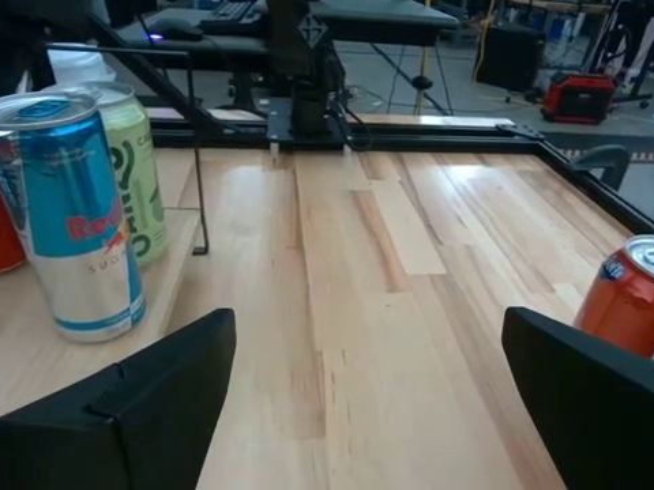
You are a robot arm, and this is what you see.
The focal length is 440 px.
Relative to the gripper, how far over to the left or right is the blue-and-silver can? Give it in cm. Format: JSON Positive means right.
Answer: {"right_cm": -13.8}
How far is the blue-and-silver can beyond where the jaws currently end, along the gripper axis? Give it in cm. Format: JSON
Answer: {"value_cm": 11.0}
